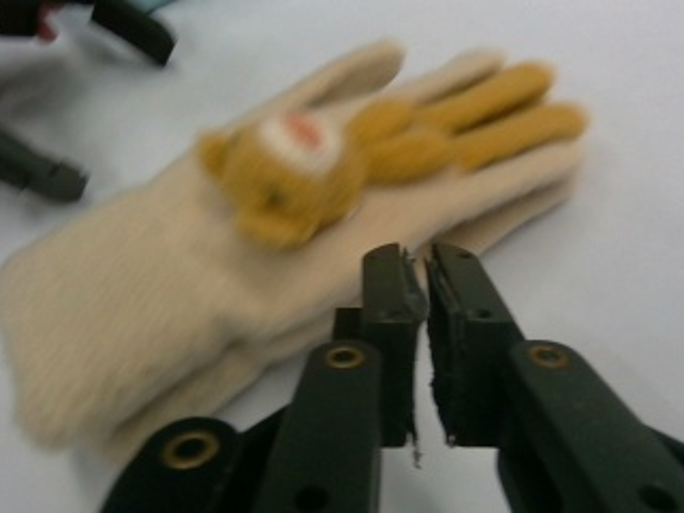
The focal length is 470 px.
<question>Depth estimate for the spot at pixel column 340, row 381, please. Measure in mm.</question>
<answer>65 millimeters.</answer>
<question>Depth estimate for the spot at pixel column 114, row 263, please. Measure in mm.</question>
<answer>143 millimeters.</answer>
<question>Depth estimate for the spot at pixel column 278, row 82, please. Measure in mm.</question>
<answer>237 millimeters.</answer>
<question>Depth estimate for the spot at pixel column 571, row 112, please. Measure in mm.</question>
<answer>167 millimeters.</answer>
<question>Depth estimate for the spot at pixel column 334, row 140, please. Measure in mm.</question>
<answer>140 millimeters.</answer>
<question>Depth estimate for the spot at pixel column 420, row 464, please. Measure in mm.</question>
<answer>129 millimeters.</answer>
